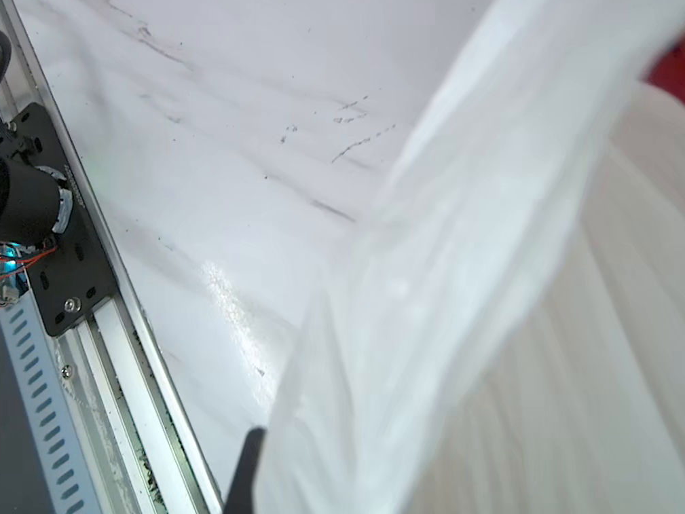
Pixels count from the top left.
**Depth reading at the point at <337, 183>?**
The camera is 321 mm from the point at <337, 183>.

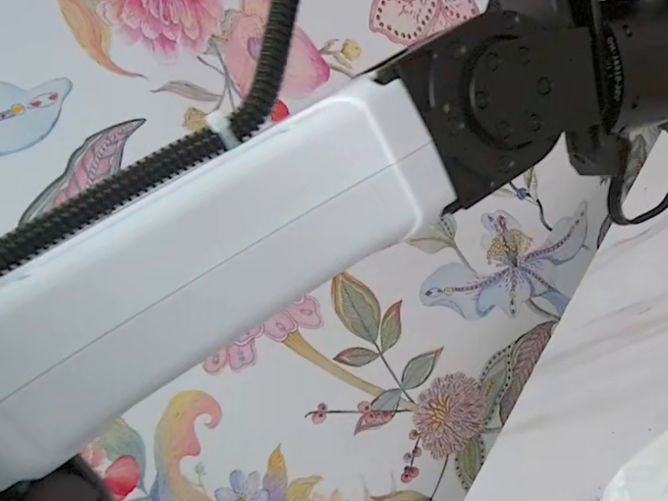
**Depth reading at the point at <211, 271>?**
The camera is 241 mm from the point at <211, 271>.

